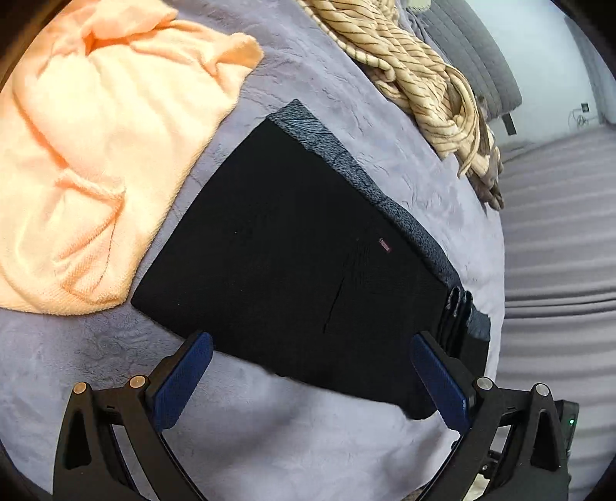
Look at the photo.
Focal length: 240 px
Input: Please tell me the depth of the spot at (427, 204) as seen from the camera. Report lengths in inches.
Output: 12.8 in
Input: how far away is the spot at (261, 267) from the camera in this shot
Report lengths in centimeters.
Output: 15.1 cm
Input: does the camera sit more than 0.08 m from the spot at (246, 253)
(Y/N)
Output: Y
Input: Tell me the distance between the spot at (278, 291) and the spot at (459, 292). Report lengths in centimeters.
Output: 27.7 cm
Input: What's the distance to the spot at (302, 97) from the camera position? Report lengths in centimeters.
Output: 20.2 cm
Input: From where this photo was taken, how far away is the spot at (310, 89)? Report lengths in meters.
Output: 0.208 m
